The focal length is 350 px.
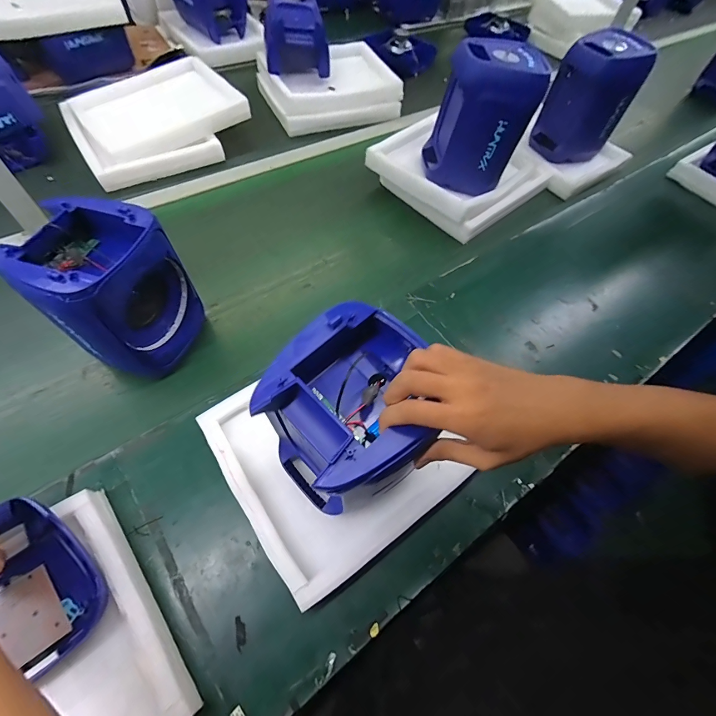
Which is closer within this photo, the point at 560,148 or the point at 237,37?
the point at 560,148

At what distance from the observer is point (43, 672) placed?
362 millimetres

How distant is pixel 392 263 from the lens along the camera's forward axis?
2.760 ft

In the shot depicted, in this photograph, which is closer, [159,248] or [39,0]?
[159,248]

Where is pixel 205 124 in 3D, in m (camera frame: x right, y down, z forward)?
(-0.380, -0.583, 0.886)

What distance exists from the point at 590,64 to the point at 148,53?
4.361 feet

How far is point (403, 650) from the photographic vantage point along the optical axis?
1.346 ft

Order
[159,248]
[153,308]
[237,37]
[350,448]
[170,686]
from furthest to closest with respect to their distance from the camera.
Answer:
[237,37], [153,308], [159,248], [170,686], [350,448]

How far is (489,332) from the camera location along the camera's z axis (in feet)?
2.284

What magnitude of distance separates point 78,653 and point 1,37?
1.341 m

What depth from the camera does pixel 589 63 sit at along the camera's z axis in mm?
837

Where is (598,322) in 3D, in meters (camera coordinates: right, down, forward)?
(0.490, -0.072, 0.721)

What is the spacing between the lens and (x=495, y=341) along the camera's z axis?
68.7 cm

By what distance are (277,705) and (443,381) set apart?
408mm

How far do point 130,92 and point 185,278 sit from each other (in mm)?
723

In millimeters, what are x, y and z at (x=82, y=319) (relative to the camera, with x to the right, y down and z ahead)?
(-346, -48, 445)

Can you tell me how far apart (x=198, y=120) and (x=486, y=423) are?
100.3 centimetres

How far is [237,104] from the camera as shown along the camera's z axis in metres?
0.899

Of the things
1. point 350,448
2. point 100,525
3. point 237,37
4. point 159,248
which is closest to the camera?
point 350,448

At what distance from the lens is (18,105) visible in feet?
2.621

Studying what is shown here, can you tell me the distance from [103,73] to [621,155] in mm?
1526

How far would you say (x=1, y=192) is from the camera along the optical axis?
0.641 meters
